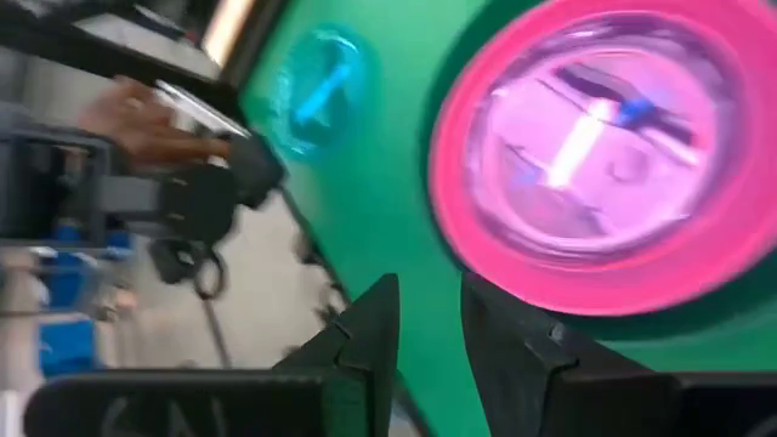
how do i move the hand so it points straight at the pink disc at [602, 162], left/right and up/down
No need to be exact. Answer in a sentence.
For the TCP to aim directly at the pink disc at [602, 162], the required in-plane correction is 112 mm to the right and 8 mm up.

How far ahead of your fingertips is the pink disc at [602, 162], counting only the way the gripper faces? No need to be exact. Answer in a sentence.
For the fingertips to be even with the pink disc at [602, 162], the arm must advance 130 mm.

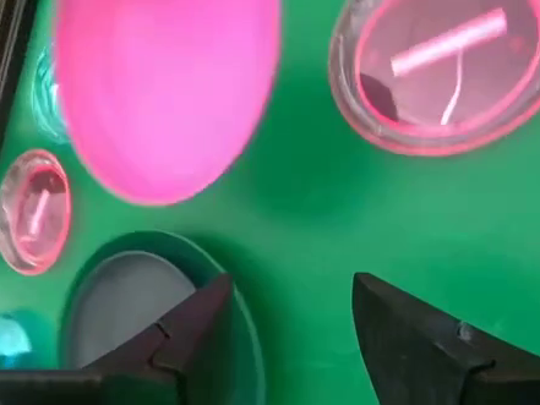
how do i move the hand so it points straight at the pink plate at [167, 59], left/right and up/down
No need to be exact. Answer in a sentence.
For the TCP to aim directly at the pink plate at [167, 59], the required in-plane correction is 65 mm to the left and 63 mm up.

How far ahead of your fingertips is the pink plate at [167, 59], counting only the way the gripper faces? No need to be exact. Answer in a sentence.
For the fingertips to be even with the pink plate at [167, 59], the arm must advance 176 mm.

